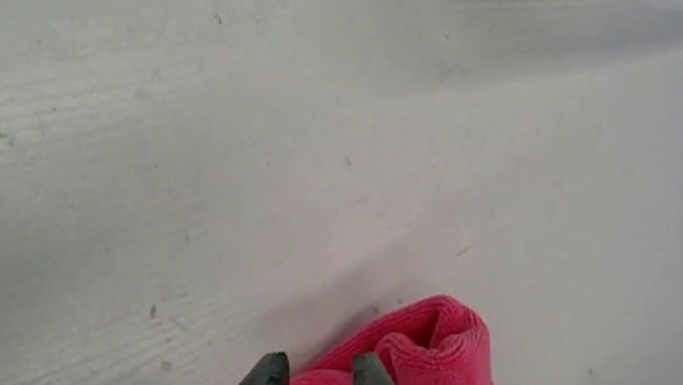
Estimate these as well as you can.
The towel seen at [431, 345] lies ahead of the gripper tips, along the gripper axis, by 7.2 centimeters.
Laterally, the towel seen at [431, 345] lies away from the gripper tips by 3.7 centimeters right.
